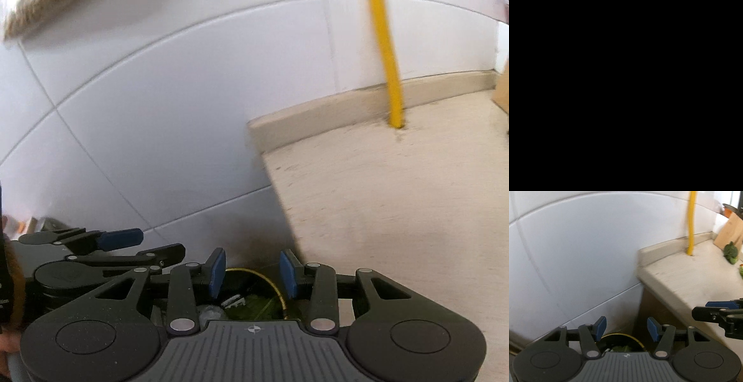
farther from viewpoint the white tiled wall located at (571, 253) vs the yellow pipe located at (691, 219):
The yellow pipe.
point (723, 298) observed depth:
214 mm.
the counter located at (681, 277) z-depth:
257 mm.
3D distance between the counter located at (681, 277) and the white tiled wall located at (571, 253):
237 mm.
